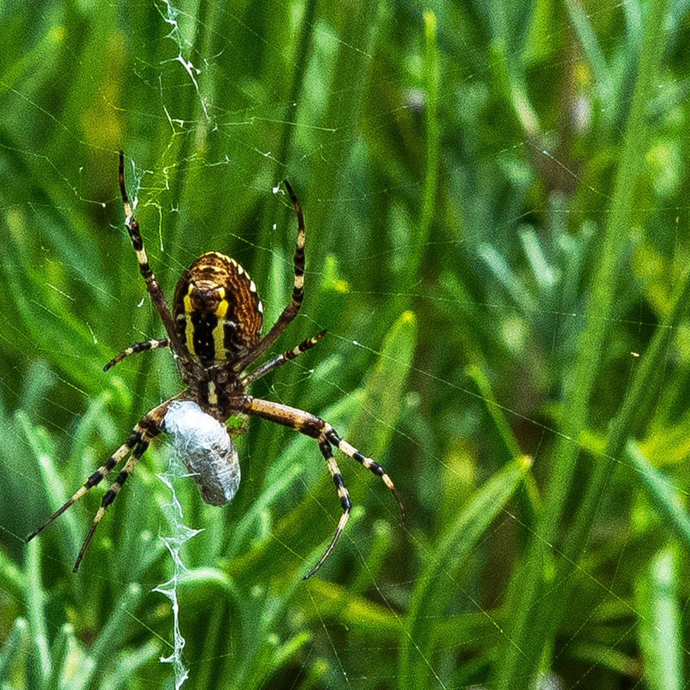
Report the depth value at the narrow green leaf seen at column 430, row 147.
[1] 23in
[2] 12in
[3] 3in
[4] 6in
4
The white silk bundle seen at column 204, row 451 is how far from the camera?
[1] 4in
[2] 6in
2
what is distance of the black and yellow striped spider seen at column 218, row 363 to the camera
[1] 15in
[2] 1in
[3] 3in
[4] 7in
4
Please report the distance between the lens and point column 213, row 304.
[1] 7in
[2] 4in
1
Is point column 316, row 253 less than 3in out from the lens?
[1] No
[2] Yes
1
